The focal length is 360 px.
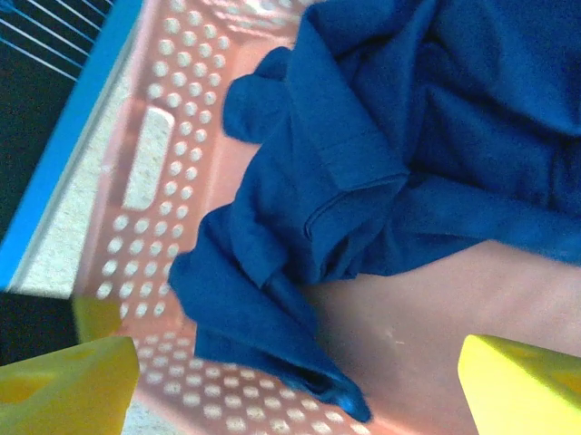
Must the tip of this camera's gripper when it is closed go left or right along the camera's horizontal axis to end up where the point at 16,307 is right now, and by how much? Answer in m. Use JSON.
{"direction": "left", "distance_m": 0.140}

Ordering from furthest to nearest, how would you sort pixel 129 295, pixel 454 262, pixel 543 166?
pixel 129 295
pixel 454 262
pixel 543 166

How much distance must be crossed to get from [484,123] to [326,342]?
150mm

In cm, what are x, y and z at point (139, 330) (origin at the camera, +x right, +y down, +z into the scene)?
(-10.5, 7.6, 24.4)

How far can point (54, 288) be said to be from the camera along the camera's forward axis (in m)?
0.380

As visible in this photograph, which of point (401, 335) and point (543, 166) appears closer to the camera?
point (543, 166)

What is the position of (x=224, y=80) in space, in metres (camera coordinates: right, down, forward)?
(-0.056, -0.118, 0.295)

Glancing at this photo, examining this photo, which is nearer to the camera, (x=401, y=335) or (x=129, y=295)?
(x=401, y=335)

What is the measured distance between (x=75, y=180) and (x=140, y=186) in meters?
0.124

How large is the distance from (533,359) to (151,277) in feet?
0.776

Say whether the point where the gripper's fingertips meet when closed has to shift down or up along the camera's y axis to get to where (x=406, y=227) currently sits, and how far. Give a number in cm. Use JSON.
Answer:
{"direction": "up", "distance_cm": 3.1}

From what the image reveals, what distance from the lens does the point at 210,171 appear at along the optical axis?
0.968ft

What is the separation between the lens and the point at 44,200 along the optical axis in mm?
443

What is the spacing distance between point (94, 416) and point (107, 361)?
1.1cm

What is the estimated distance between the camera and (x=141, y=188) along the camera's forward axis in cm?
33.5

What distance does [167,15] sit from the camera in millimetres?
247

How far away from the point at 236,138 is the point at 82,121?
25.8cm

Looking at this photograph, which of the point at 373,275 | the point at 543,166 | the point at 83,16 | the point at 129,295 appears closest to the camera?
the point at 543,166

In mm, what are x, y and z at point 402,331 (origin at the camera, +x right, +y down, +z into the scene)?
(62, 62, 199)

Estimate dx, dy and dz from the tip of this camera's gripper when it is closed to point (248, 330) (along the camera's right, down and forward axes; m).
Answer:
(-0.024, 0.023, 0.093)

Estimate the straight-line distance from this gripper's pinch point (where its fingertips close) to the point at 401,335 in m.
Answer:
0.125

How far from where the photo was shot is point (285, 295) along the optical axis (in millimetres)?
196

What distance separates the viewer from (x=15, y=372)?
7.2 cm

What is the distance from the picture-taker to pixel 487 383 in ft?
0.266

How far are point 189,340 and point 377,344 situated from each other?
13.2 cm

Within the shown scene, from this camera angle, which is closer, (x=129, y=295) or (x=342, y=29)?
(x=342, y=29)

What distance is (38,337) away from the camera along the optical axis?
0.181m
